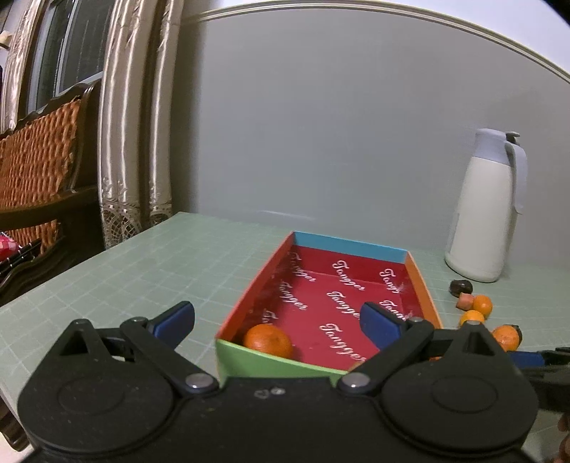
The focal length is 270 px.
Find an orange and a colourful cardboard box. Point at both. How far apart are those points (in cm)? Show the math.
Orange: at (267, 340), depth: about 19.1 cm
Colourful cardboard box: at (420, 285), depth: about 25.5 cm
Gap across the image: about 16.3 cm
Depth gap = 25.5 - 19.1 = 6.4 cm
Straight-line distance = sqrt(gap across the image^2 + depth gap^2) = sqrt(16.3^2 + 6.4^2) = 17.5 cm
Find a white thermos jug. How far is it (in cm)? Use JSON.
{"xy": [484, 210], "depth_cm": 34.0}
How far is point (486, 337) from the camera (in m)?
0.07
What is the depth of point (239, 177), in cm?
61.2
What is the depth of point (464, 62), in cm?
37.4
